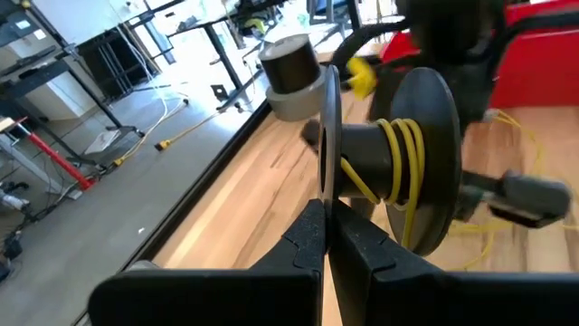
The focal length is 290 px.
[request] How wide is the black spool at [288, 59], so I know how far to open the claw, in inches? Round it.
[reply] 4
